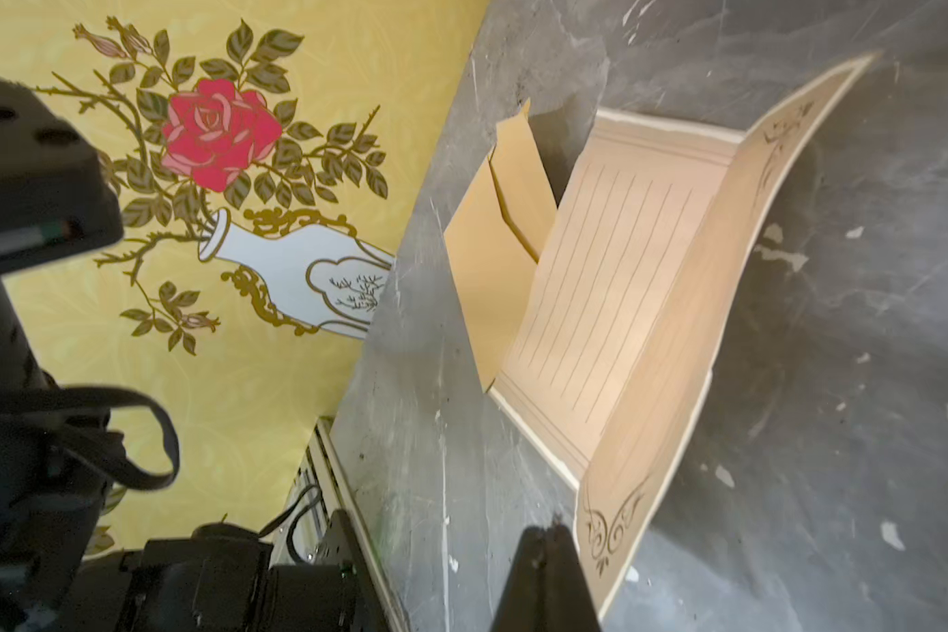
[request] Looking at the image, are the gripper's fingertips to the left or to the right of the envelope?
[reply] Right.
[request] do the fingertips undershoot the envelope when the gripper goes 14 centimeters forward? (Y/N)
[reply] Y.
